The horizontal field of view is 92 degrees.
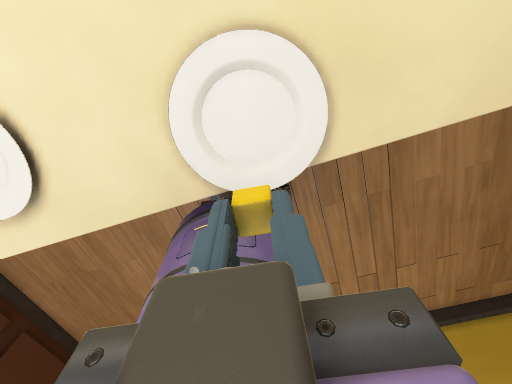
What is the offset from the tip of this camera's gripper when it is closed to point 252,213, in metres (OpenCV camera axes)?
(-0.001, 0.000, -0.002)

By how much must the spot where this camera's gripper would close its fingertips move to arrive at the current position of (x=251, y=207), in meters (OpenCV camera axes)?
(-0.001, -0.004, -0.004)

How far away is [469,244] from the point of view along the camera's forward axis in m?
1.57

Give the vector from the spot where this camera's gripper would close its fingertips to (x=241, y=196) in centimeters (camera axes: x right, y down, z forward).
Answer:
(-0.8, -1.1, 0.3)

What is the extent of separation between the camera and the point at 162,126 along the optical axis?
1.393ft

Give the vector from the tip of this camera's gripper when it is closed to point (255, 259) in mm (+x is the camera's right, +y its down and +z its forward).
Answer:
(1, 96, 246)

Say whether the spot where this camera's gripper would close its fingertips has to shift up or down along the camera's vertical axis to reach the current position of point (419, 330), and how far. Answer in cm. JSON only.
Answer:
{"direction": "down", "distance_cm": 1.8}

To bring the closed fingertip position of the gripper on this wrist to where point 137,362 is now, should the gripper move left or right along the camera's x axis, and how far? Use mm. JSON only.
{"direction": "left", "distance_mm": 18}

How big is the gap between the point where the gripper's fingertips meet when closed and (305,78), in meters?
0.30

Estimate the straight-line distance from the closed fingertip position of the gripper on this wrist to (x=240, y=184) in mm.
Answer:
306

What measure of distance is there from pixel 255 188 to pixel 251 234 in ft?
0.10

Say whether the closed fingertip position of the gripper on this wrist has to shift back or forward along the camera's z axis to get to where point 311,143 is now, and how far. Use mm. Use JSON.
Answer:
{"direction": "forward", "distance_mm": 270}

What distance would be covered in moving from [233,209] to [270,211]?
0.91 inches

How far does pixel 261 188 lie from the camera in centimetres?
16.6

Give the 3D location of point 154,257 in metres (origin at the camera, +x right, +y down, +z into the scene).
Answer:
(-0.641, 0.413, 1.567)

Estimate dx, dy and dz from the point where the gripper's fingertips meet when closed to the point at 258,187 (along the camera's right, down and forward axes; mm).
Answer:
(3, -17, 10)

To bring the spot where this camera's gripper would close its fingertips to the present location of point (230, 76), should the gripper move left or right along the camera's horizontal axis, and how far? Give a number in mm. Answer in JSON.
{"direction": "left", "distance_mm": 38}

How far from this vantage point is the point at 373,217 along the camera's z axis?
1.46 meters

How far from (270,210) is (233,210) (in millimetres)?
23

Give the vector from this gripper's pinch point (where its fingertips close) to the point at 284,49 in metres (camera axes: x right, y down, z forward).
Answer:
(0.043, -0.220, 0.202)
